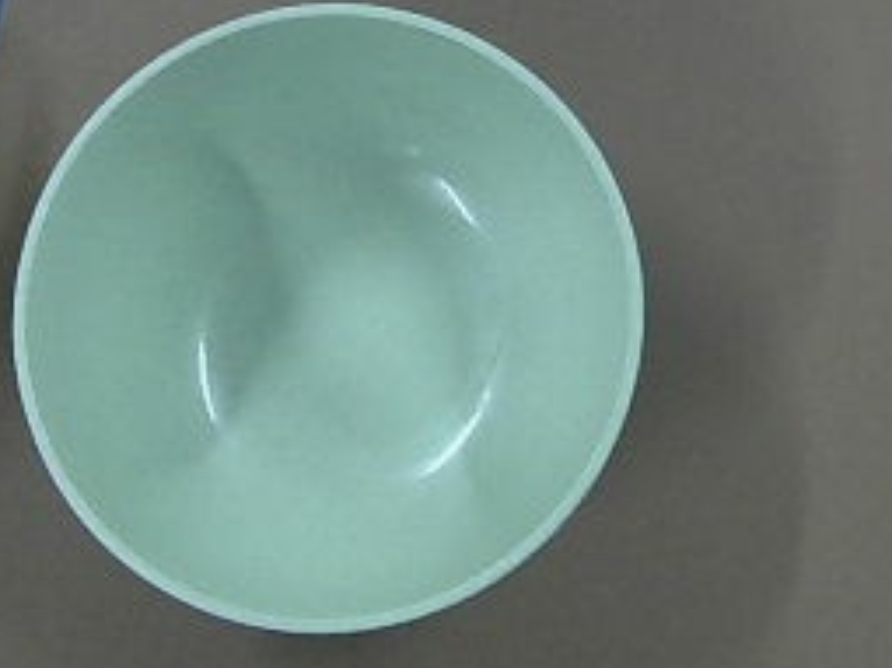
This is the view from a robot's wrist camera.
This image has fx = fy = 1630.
Quick check: width of the pale green bowl at (x=327, y=299) (m)?
0.132 m
Where along the depth axis is the pale green bowl at (x=327, y=299), counting from the camera (m)?
0.394 m
